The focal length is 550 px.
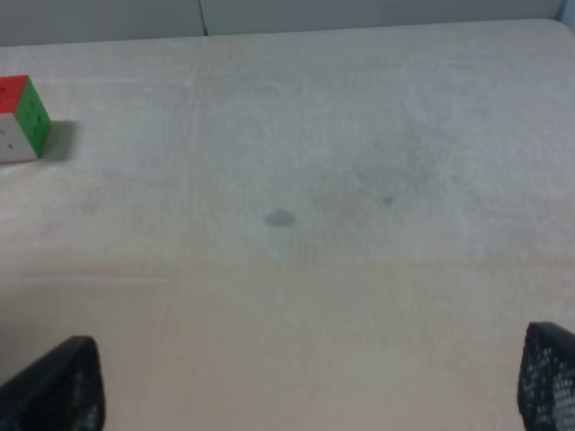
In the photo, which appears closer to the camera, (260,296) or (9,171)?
(260,296)

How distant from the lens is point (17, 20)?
64.9cm

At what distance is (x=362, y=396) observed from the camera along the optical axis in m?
0.368

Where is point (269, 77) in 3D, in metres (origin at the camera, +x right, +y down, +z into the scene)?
(-0.022, -0.155, 0.614)

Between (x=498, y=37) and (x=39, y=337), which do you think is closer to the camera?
(x=39, y=337)

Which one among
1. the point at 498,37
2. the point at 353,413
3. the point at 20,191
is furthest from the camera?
the point at 498,37

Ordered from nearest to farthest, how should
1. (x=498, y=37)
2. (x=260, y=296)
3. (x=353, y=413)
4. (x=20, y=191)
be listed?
(x=353, y=413) < (x=260, y=296) < (x=20, y=191) < (x=498, y=37)

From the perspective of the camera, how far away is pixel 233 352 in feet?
1.282

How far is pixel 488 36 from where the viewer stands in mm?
664

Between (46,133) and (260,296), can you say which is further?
(46,133)

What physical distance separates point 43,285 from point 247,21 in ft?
1.315

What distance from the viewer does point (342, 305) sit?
1.359 ft

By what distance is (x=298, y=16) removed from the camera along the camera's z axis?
0.669 m

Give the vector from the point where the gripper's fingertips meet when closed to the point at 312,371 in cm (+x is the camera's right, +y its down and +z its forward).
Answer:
(1.3, 7.8, 26.0)

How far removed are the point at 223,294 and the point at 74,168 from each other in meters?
0.210

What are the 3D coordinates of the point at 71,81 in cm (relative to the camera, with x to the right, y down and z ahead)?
(-24.2, -15.0, 61.3)

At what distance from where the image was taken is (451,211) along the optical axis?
1.563 ft

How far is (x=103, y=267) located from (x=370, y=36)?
16.66 inches

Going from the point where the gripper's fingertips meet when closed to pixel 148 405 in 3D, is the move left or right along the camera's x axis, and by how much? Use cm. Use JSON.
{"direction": "left", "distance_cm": 9.6}

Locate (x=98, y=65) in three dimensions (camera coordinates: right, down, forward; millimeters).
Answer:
(-218, -173, 632)

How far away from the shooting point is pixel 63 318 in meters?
0.414

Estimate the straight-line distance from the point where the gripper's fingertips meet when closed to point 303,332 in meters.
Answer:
0.285

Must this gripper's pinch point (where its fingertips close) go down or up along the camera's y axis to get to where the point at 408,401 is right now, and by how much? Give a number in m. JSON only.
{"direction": "down", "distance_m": 0.093}

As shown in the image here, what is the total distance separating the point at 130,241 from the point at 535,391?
0.387 meters

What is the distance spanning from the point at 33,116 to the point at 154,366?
0.288 metres

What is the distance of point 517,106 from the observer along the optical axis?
1.885ft

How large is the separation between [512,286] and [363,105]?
0.821 ft
